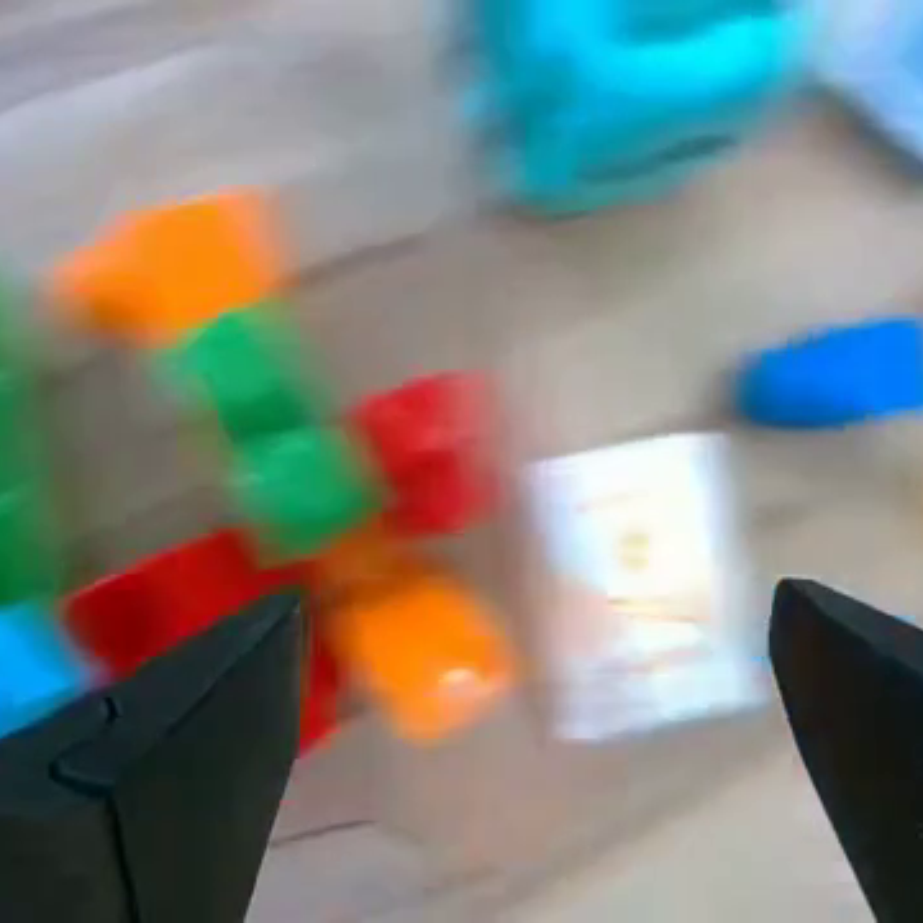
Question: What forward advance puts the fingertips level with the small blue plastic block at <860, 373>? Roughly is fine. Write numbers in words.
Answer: Seventeen centimetres

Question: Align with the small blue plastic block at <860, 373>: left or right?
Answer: Right

